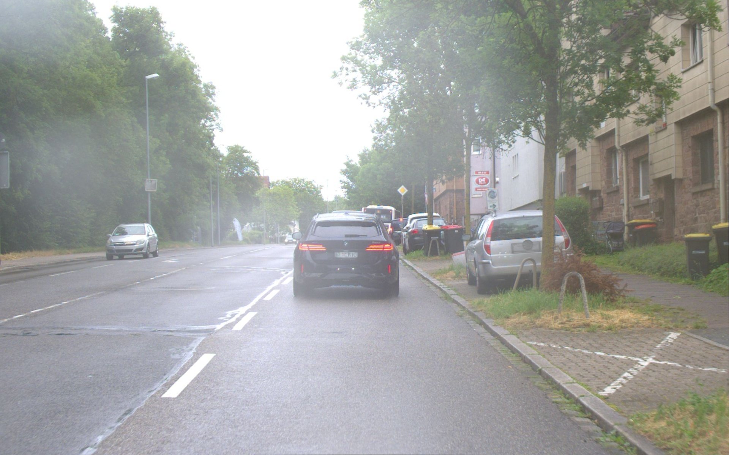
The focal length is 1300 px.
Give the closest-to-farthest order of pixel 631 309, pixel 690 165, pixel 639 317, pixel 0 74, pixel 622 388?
pixel 622 388 < pixel 639 317 < pixel 631 309 < pixel 690 165 < pixel 0 74

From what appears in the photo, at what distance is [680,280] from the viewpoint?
24.4m

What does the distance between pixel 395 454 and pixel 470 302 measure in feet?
43.8

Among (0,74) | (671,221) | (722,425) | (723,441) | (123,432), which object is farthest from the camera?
(0,74)

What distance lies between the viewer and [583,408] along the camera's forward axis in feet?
33.7

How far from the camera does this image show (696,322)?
1576 centimetres

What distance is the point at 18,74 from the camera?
52.3 meters

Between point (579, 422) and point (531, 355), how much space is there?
13.4 ft

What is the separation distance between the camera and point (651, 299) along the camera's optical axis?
63.2ft

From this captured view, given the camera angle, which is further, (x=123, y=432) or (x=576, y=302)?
(x=576, y=302)

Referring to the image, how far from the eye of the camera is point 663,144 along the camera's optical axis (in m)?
33.5

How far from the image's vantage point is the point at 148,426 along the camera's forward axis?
9155 millimetres

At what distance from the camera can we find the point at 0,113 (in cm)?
5259

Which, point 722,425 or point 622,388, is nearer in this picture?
point 722,425

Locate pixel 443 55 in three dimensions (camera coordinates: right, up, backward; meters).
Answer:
(1.86, 3.83, -29.87)

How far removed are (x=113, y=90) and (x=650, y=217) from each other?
40077 millimetres

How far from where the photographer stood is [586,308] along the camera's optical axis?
1698 centimetres

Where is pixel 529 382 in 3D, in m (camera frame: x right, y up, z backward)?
(1.51, -1.43, -11.74)

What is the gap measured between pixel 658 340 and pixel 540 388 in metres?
3.59

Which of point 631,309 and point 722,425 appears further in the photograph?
point 631,309

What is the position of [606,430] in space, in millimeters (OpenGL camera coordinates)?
(1717, -1454, -9139)

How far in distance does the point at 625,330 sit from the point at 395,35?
57.4 ft

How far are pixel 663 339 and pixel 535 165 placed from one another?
42937 mm
